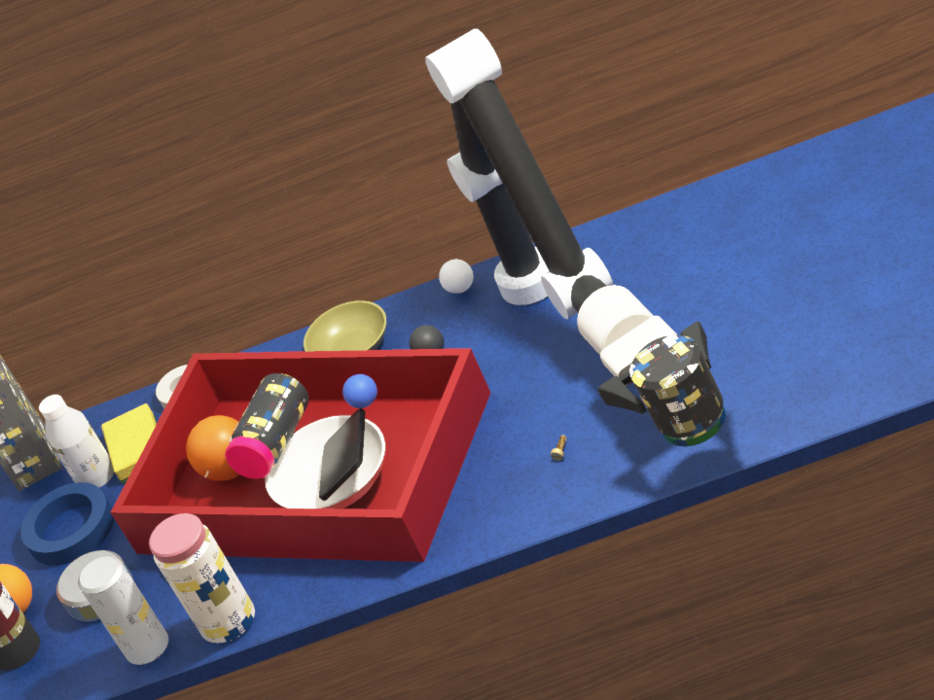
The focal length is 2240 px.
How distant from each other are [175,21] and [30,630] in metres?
2.698

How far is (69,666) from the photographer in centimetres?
254.7

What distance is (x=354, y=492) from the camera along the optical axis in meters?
2.536

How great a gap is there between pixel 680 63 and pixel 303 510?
2.044 m

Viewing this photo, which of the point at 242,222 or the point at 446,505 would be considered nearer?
the point at 446,505

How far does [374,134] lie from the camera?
447.1 cm

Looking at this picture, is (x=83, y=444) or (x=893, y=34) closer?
(x=83, y=444)

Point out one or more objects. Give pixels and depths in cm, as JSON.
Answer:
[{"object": "jar", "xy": [678, 390], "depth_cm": 231.7}, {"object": "bowl", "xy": [347, 328], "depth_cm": 281.5}]

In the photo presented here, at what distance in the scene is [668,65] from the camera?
4.317 metres

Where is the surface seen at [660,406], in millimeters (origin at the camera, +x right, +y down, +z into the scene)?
(202, 59, 2337)

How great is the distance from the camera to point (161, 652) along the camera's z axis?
2.505 meters

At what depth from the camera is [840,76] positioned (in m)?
4.119

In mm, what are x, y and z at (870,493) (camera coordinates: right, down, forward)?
(606, 216, 3363)

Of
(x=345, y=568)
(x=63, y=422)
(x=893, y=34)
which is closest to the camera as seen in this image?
(x=345, y=568)

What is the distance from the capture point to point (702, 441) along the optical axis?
237.3 cm

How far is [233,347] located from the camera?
412.1 centimetres

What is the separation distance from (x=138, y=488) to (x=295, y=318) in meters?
1.509

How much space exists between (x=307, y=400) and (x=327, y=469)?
0.122 meters
